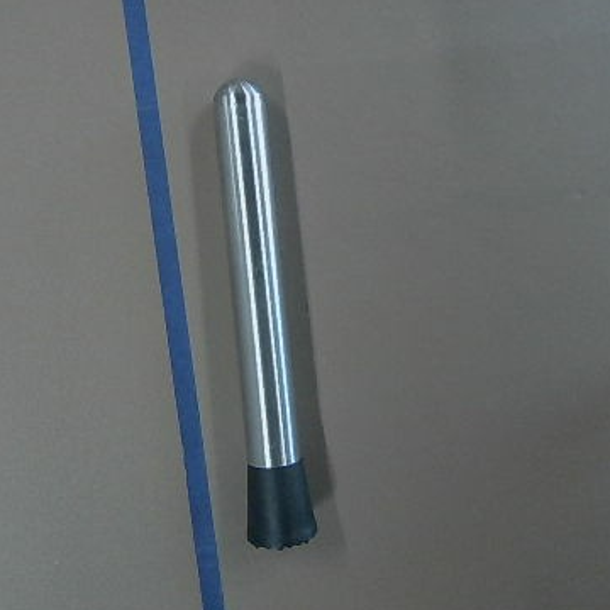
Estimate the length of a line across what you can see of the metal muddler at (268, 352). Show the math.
Physical size ~ 20.9 cm
Edges: (247, 81), (283, 546)
Size in pixels = sqrt((283 - 247)**2 + (546 - 81)**2) = 466 px
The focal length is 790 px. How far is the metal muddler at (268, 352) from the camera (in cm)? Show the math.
Depth = focal length * physical size / size in pixels = 790 * 20.9 / 466 = 35.4 cm
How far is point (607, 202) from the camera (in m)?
0.40
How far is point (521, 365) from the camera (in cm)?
39.0
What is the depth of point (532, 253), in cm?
39.1
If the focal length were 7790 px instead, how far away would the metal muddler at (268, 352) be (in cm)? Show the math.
Depth = focal length * physical size / size in pixels = 7790 * 20.9 / 466 = 349.4 cm
